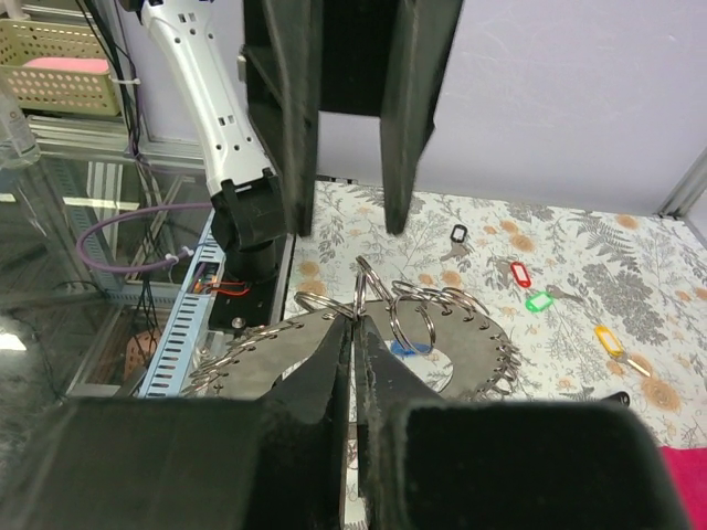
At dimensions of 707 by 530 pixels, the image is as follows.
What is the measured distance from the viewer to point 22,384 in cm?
43.7

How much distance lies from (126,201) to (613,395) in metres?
0.723

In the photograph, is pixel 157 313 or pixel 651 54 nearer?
pixel 157 313

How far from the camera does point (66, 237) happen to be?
0.593 metres

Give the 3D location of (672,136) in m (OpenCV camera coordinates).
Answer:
(0.555, -0.236, 0.753)

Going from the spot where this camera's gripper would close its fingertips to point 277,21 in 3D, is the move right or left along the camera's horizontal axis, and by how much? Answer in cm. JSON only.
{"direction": "left", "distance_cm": 2.2}

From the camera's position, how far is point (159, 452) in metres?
0.032

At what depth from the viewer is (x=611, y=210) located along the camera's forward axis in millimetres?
872

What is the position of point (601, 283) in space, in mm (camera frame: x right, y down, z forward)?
(370, 20, 651)

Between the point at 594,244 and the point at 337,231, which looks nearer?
the point at 337,231

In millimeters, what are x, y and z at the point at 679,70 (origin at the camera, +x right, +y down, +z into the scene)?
(507, -315, 673)

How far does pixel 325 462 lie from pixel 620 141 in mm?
889

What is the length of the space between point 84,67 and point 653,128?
1.013m

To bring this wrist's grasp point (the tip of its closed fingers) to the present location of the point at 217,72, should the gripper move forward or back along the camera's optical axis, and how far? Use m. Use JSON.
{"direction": "forward", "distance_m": 0.292}

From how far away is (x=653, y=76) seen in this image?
681 millimetres

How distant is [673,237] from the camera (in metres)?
0.759

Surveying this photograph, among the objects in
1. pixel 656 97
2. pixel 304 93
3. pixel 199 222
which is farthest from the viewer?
pixel 656 97

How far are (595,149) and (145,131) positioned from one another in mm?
805

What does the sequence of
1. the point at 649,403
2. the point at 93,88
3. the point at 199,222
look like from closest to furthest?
the point at 649,403 < the point at 199,222 < the point at 93,88

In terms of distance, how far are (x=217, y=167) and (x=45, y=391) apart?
0.946 ft

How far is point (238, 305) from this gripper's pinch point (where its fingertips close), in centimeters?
40.7

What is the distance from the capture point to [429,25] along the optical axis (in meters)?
0.125

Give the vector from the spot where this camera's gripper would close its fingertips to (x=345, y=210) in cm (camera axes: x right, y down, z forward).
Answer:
(-1.9, -11.5, 55.0)

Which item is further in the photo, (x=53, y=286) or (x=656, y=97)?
(x=656, y=97)

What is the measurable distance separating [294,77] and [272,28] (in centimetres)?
1.6

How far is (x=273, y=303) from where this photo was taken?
54.3cm

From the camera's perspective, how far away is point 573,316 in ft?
1.955
